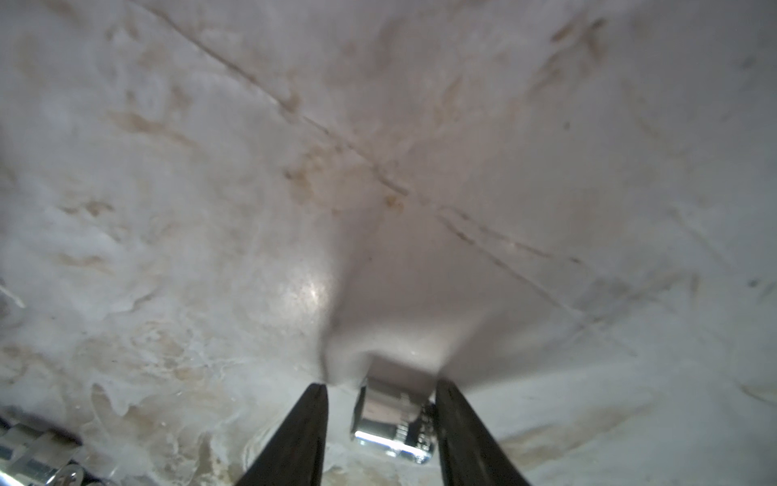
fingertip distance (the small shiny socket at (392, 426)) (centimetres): 1.2
